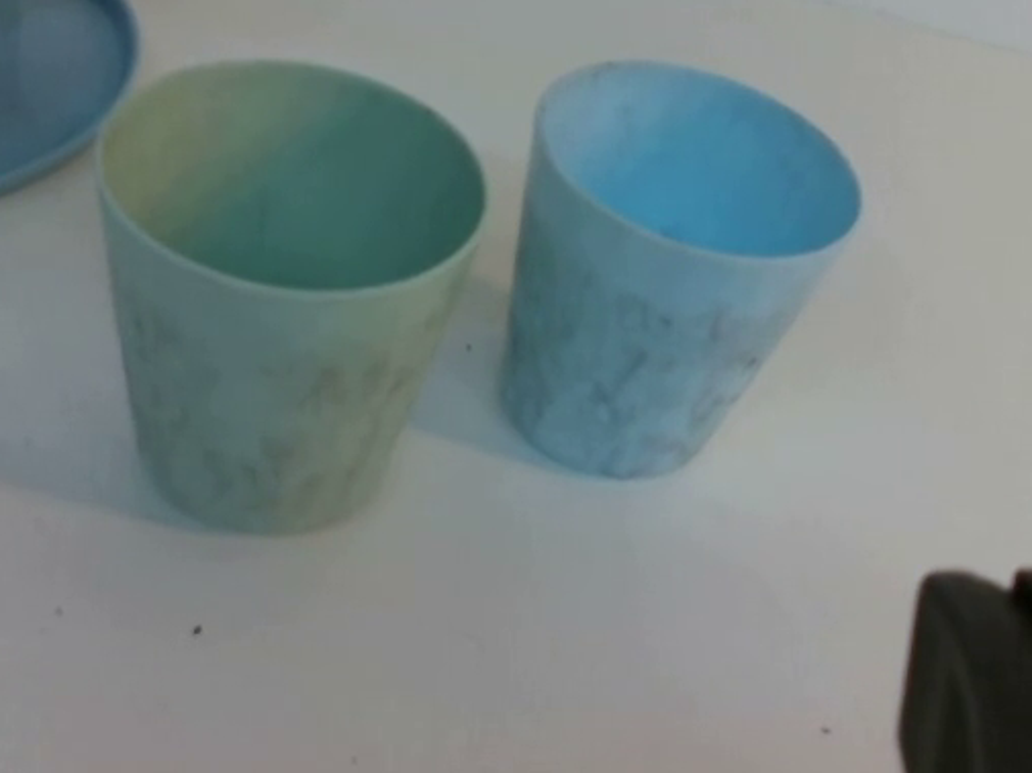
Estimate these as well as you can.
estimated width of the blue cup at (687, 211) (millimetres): 67
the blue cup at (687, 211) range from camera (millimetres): 332
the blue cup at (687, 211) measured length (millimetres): 106
